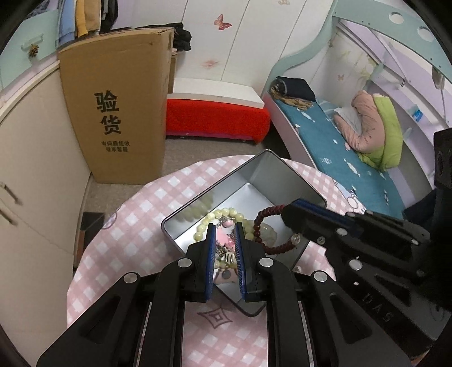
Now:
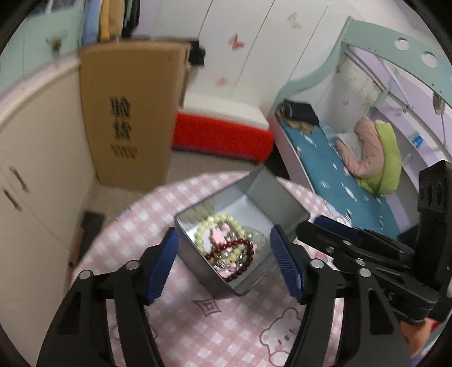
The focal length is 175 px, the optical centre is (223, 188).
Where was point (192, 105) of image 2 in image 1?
[181, 91]
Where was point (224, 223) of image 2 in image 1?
[227, 218]
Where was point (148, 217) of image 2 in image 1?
[136, 220]
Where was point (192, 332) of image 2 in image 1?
[201, 347]
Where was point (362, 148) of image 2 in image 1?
[362, 122]
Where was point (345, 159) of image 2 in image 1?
[345, 133]
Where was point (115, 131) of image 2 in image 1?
[104, 127]
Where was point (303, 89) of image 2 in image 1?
[296, 65]
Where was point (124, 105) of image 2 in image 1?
[110, 100]
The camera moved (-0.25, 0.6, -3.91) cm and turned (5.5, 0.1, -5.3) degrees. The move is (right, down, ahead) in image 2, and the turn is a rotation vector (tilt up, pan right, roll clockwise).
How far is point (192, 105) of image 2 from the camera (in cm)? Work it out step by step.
Match in image 1: (181, 91)
Lens distortion: too large to triangulate
Depth by eye ≈ 108.2 cm
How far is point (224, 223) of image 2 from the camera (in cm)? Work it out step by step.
Match in image 1: (227, 218)
Lens distortion: small
Without the rotation = (227, 218) rotated by (-5.5, -0.1, 5.3) degrees = (223, 236)
Shift in y = 236 - 223 = 13 px
Pixels from centre = 236 - 188 = 48 px
Depth = (focal length · move down - pixels from centre · move ahead) / shift = (175 · 0.6 - 48 · (-3.91)) / 13 = (105 - (-187.68)) / 13 = 292.68 / 13 = 22.5 cm
